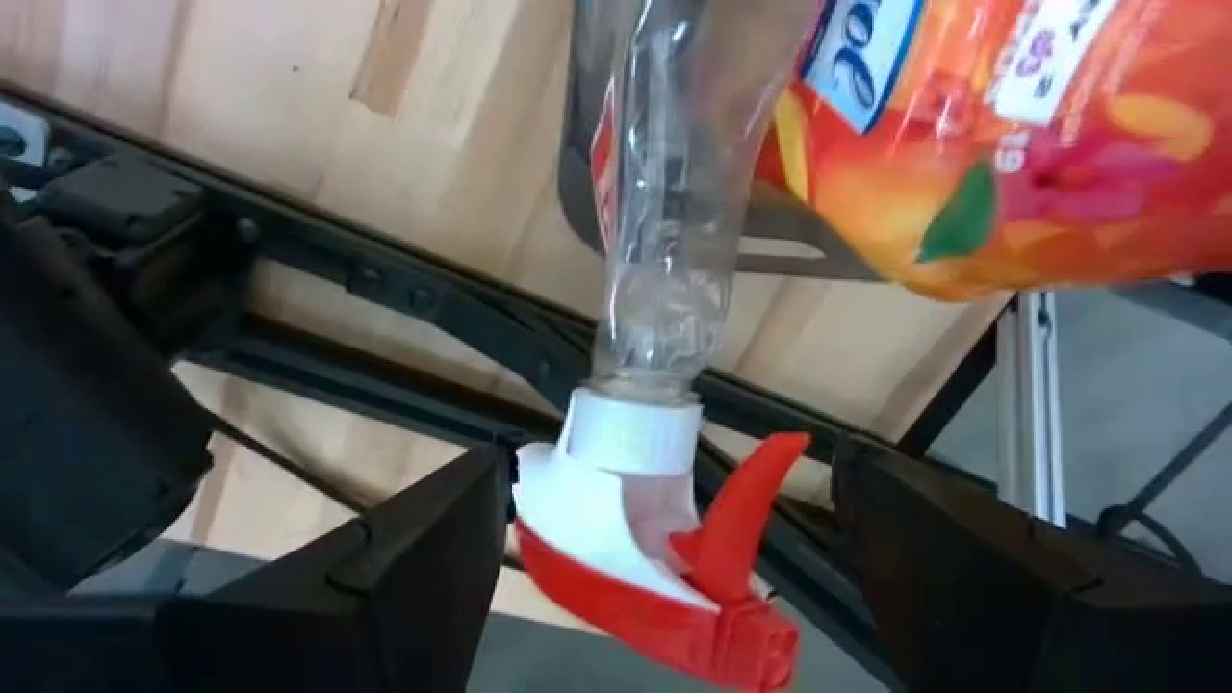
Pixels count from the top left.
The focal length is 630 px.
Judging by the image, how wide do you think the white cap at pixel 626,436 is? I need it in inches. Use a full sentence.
A grasp on the white cap at pixel 626,436 requires a jaw opening of about 0.6 inches.
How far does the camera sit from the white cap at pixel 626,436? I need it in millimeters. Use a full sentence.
From the lens, the white cap at pixel 626,436 is about 144 millimeters away.
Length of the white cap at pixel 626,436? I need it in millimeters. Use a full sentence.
The estimated length of the white cap at pixel 626,436 is 32 millimeters.
